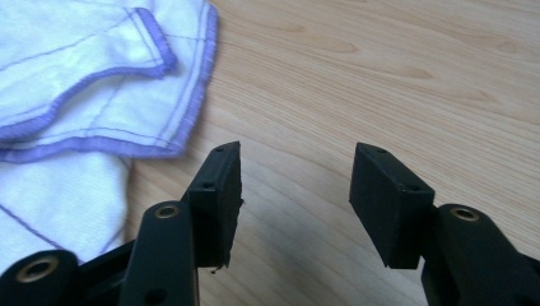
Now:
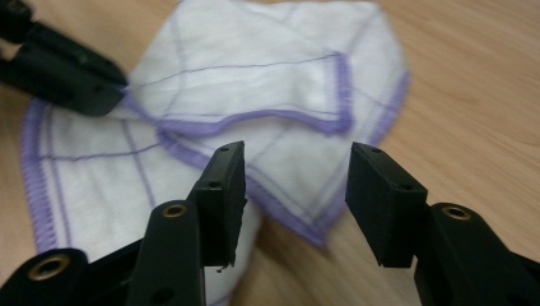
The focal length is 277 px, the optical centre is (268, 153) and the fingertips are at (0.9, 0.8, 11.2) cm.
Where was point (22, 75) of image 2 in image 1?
out of view
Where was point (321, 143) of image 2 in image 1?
[156, 86]
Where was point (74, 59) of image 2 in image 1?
out of view
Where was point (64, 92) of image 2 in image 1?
out of view
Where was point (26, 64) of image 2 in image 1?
out of view
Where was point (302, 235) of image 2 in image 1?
[158, 154]
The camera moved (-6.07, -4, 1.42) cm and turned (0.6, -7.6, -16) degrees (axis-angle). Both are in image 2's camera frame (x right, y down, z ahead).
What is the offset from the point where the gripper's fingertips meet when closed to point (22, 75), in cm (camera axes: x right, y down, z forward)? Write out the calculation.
Same point in image 1: out of view, so can't triangulate
Depth ≈ 13.1 cm
Right of the camera ≈ -11.8 cm
Down from the camera ≈ -3.7 cm
Offset = (right, down, depth) − fingertips = (-11.8, -3.7, 13.1) − (0.9, 0.8, 11.2) = (-12.7, -4.5, 1.9) cm
Between the fingers? no
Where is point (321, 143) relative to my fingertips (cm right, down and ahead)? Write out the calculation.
Same point in image 1: (156, 86)
Lens distortion: small
Corrected for the turn = (156, 86) rotated by (-0.6, 7.6, 16) degrees = (218, 69)
Shift in x = 218 − 321 = -103 px
Pixels from centre = 218 − 268 = -50 px
Depth = (focal length × move right − pixels from centre × move ahead) / shift = (277 × (-6.07) − (-50) × 1.42) / (-103) = (-1681.39 − (-71)) / (-103) = -1610.39 / (-103) = 15.6 cm
Right of the camera = (x − centre x) × depth / focal length = (321 − 268) × 15.6 / 277 = 3.0 cm
Down from the camera = (y − centre y) × depth / focal length = (143 − 153) × 15.6 / 277 = -0.6 cm
Offset = (right, down, depth) − fingertips = (3.0, -0.6, 15.6) − (0.9, 0.8, 11.2) = (2.1, -1.4, 4.4) cm
Between the fingers? no
